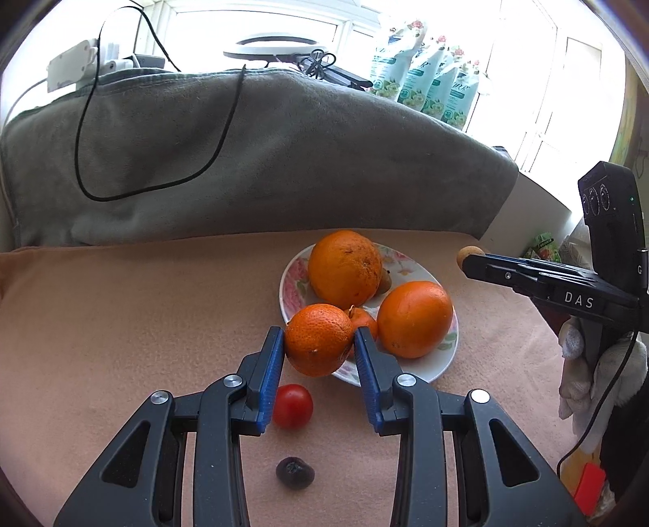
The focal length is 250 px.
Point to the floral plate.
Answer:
[422, 369]

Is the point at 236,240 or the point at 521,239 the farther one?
the point at 521,239

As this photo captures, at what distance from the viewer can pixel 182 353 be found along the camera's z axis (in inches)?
6.82

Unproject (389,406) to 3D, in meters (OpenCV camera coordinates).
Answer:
(0.023, 0.045, 0.070)

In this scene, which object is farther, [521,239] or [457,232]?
[521,239]

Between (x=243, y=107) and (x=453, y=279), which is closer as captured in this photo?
(x=243, y=107)

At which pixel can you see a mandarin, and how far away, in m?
[319, 339], 0.107 m

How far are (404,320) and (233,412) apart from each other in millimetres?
150

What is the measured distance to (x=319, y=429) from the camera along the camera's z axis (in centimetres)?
15.6

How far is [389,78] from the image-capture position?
0.348 metres

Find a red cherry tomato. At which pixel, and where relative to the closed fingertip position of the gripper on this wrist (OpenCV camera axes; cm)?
(293, 406), offset (-1.7, 5.6, 1.5)

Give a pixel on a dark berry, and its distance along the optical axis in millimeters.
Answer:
(295, 472), 114 millimeters

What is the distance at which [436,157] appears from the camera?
284 millimetres

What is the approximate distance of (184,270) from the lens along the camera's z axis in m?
0.234

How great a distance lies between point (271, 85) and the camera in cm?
18.4

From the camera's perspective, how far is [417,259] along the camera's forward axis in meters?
0.333

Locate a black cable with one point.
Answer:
(152, 188)

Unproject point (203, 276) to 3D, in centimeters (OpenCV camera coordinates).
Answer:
(-11.9, 0.7, 23.5)

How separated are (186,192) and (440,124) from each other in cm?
31.7

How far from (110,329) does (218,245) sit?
0.152 meters

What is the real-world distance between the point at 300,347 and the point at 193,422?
0.188 feet

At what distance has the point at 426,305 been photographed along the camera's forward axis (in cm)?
18.5
